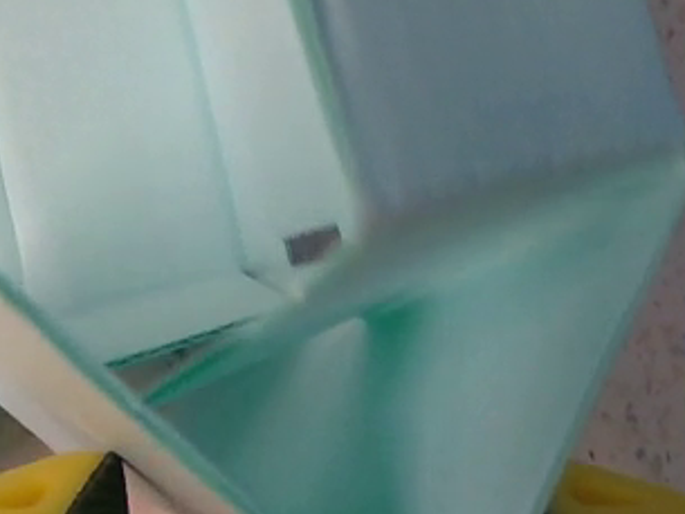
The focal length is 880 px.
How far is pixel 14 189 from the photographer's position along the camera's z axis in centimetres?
15.7

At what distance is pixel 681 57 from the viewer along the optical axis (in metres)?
0.192

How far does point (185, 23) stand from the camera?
0.541ft

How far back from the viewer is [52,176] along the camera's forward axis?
15.8 centimetres

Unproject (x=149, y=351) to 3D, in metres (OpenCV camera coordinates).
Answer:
(-0.034, 0.017, 0.157)

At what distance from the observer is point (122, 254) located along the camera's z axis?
0.161 m

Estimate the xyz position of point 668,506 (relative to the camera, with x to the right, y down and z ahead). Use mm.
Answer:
(28, 21, 79)

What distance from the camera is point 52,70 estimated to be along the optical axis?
15.9 cm

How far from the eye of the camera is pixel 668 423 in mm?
190

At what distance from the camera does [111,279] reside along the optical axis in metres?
0.160

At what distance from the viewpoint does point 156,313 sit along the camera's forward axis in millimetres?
160

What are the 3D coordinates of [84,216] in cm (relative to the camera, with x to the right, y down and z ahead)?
(-4.7, -0.7, 15.9)
